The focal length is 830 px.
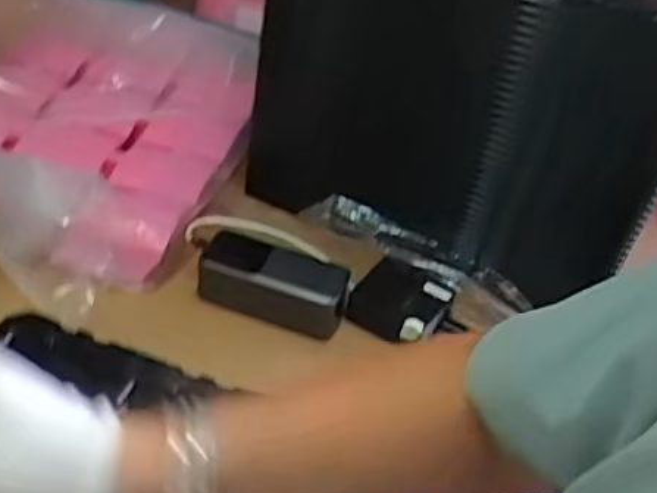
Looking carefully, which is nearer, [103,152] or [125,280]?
[125,280]

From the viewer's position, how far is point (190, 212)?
0.779m

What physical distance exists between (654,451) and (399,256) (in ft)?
1.621

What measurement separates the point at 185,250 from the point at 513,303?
307mm

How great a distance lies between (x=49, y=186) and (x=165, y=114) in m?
0.235

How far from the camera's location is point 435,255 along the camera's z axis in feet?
2.584

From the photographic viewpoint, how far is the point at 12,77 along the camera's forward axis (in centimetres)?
88.2

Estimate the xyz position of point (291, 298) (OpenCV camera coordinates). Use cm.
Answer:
(-3.4, 4.6, 73.8)

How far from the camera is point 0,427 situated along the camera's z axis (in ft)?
1.223

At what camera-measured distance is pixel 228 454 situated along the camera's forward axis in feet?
1.345

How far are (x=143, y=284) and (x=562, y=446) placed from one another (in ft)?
1.497

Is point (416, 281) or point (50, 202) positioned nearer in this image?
point (50, 202)

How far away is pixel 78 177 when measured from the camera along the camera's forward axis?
27.93 inches

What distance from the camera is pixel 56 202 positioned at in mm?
695

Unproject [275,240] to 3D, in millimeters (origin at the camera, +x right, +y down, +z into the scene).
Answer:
(-51, -5, 780)

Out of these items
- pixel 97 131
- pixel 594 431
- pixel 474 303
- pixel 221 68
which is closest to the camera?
pixel 594 431

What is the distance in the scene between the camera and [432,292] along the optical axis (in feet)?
2.508

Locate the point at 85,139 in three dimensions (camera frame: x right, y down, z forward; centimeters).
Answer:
(-24.9, -11.0, 84.4)

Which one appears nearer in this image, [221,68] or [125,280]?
[125,280]

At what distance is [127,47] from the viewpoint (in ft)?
3.152

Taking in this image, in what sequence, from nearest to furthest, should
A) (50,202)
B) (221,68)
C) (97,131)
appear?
(50,202) → (97,131) → (221,68)

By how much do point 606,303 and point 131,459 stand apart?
0.233 metres
